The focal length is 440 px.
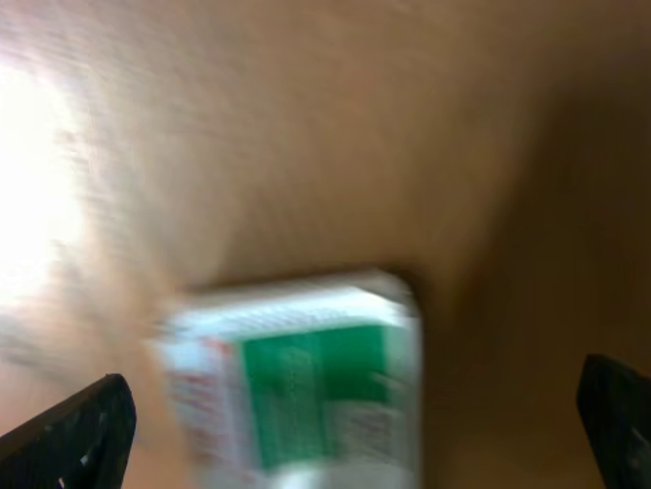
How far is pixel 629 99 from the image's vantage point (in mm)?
109

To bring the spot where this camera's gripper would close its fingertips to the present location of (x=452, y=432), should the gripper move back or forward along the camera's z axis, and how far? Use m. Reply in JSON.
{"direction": "forward", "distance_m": 0.034}

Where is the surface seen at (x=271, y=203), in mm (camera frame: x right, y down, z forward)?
(-13, -10, 106)

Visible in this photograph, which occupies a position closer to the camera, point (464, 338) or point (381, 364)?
point (381, 364)

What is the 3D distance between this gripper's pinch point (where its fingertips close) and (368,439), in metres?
0.01

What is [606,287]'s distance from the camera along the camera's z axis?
0.401 ft

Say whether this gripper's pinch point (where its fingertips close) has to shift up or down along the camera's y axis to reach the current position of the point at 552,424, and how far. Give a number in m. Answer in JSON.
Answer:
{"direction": "down", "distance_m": 0.021}

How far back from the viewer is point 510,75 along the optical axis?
10.5 cm

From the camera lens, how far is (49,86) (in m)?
0.10

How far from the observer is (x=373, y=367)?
0.09 meters

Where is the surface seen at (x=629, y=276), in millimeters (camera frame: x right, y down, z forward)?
(88, 9, 122)

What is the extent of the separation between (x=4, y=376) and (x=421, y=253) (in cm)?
10.8

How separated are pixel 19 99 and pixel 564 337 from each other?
15.0 centimetres

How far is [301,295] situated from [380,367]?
2.3cm

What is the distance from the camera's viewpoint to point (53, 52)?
94 mm

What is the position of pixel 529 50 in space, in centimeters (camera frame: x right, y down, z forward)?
(4.9, -4.7, 10.4)

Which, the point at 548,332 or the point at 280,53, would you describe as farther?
the point at 548,332

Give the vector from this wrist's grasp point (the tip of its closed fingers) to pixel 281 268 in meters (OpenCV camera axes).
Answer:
(-0.015, -0.029, 0.016)

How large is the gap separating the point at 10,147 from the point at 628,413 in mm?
134

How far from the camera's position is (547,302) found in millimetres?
121

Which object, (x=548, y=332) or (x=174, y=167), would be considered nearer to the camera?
(x=174, y=167)

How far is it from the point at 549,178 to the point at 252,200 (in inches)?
3.01

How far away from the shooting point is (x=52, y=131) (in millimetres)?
98

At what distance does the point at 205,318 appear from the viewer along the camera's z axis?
9.2 cm

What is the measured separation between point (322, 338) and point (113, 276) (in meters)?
0.05
